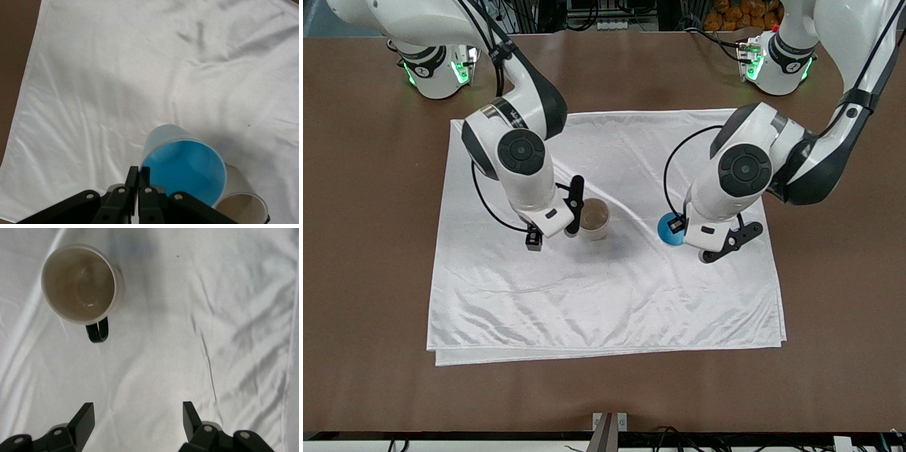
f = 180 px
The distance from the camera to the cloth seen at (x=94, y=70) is 342 mm.
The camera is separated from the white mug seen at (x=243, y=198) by 368 mm.
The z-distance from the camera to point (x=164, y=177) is 213 mm.
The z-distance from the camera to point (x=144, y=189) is 119 mm.
